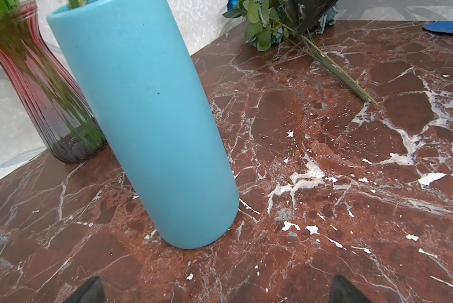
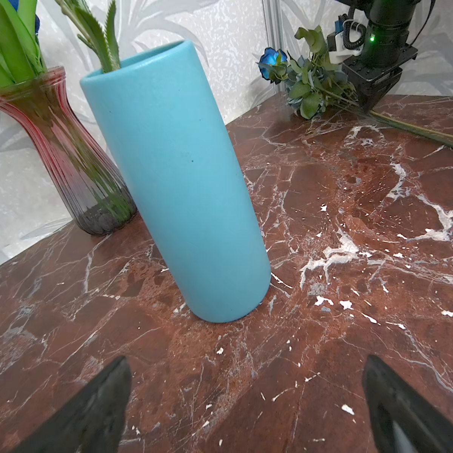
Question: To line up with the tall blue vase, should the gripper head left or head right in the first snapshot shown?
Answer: Left

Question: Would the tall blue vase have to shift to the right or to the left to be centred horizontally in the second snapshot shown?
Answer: Right

